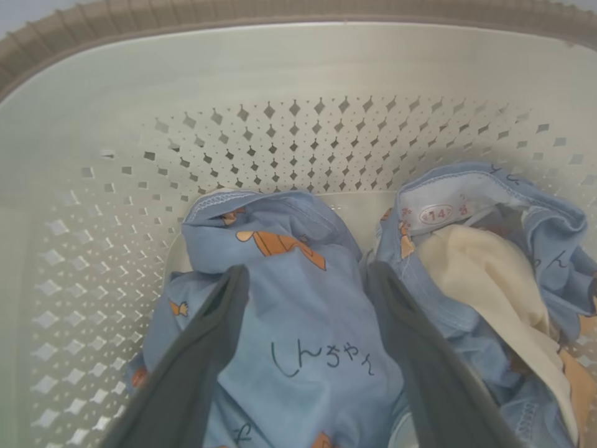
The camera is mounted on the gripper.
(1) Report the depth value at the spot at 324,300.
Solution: About 0.143 metres.
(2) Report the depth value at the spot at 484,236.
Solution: About 0.153 metres.
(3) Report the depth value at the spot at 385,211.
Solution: About 0.203 metres.
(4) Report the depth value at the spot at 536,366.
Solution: About 0.125 metres.
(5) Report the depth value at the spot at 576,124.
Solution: About 0.136 metres.
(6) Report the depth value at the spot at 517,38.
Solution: About 0.116 metres.
